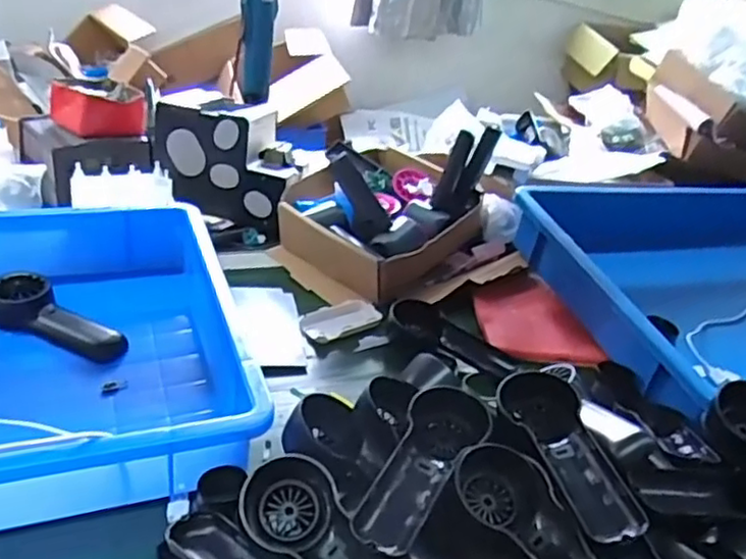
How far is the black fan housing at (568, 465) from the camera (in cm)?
48.4
